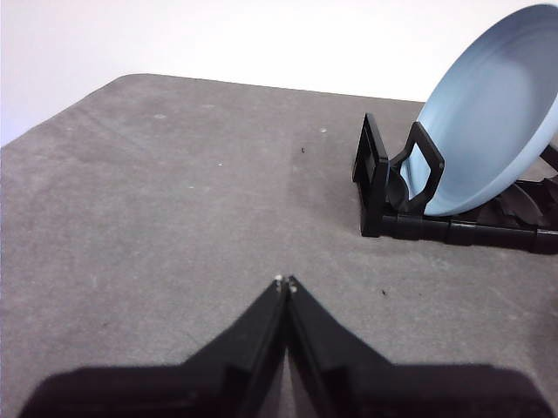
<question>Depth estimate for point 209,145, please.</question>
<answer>493 millimeters.</answer>
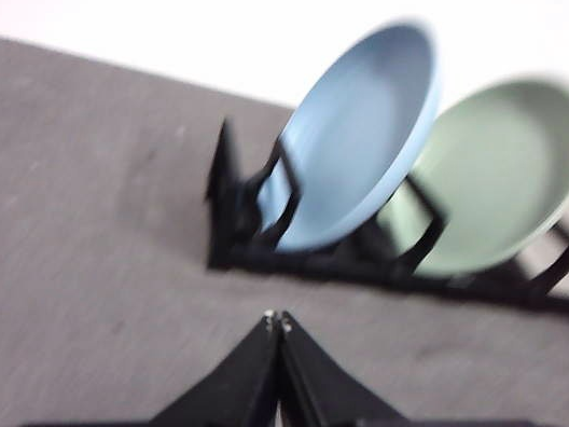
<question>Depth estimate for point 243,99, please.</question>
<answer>729 millimeters.</answer>
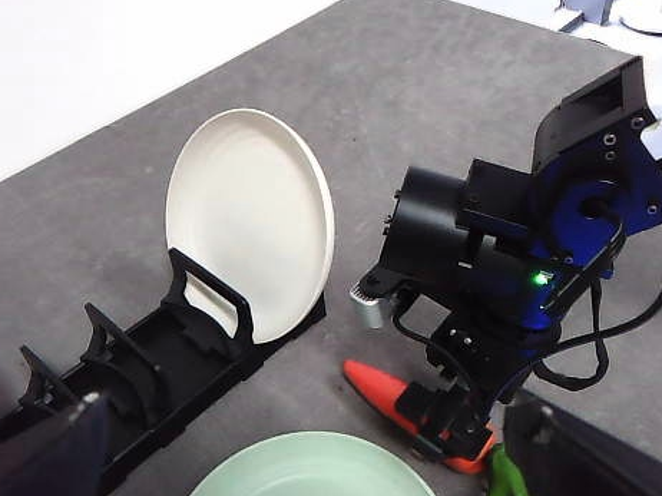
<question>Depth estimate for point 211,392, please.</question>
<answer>531 millimeters.</answer>
